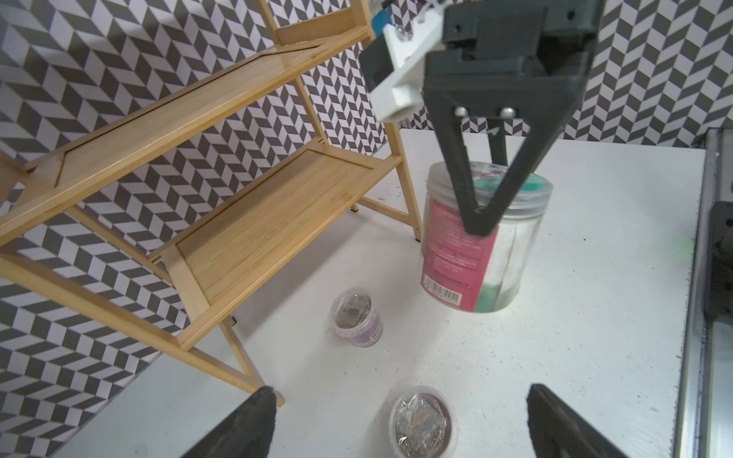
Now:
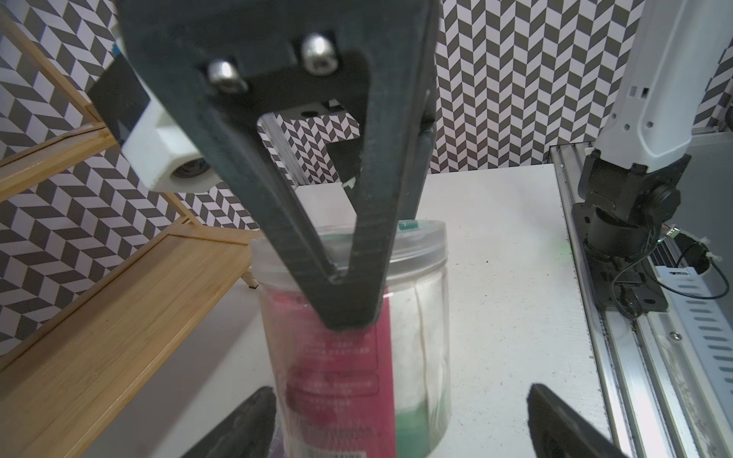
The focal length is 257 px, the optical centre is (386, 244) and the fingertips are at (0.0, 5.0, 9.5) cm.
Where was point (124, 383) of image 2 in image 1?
[289, 245]
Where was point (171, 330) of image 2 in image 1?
[317, 219]
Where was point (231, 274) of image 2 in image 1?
[360, 189]
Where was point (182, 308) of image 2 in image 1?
[324, 206]
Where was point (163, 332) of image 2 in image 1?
[312, 219]
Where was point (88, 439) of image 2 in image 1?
[270, 271]
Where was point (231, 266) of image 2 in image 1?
[359, 182]
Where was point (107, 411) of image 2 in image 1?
[280, 259]
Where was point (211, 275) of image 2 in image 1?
[344, 187]
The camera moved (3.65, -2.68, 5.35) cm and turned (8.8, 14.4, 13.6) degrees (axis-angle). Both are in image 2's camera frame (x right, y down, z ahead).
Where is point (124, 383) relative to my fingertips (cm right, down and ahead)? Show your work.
Match in image 1: (289, 245)
Lens distortion: small
Without the rotation = (289, 245) rotated by (-8.8, -14.4, -13.6) degrees = (212, 323)
Disparity in x = 212 - 124 = 88 px
Pixels from centre = 212 - 386 = -174 px
Depth = (focal length * move right - pixels from centre * move ahead) / disparity = (257 * 3.65 - (-174) * 5.35) / 88 = (938.05 - (-930.9)) / 88 = 1868.95 / 88 = 21.2 cm
Right of the camera: about -21.8 cm
Down from the camera: about 10.7 cm
From the fingertips = (right, down, depth) - fingertips = (-21.8, 10.7, 21.2) - (0.0, 5.0, 9.5) = (-21.8, 5.7, 11.7) cm
Between the fingers? no
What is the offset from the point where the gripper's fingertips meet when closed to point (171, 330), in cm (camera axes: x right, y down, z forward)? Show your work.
Match in image 1: (317, 219)
Lens distortion: small
Without the rotation = (317, 219) rotated by (-8.8, -14.4, -13.6) degrees = (242, 285)
Disparity in x = 242 - 171 = 71 px
Pixels from centre = 242 - 386 = -144 px
Depth = (focal length * move right - pixels from centre * move ahead) / disparity = (257 * 3.65 - (-144) * 5.35) / 71 = (938.05 - (-770.4)) / 71 = 1708.45 / 71 = 24.1 cm
Right of the camera: about -20.4 cm
Down from the camera: about 7.5 cm
From the fingertips = (right, down, depth) - fingertips = (-20.4, 7.5, 24.1) - (0.0, 5.0, 9.5) = (-20.4, 2.5, 14.6) cm
Between the fingers? no
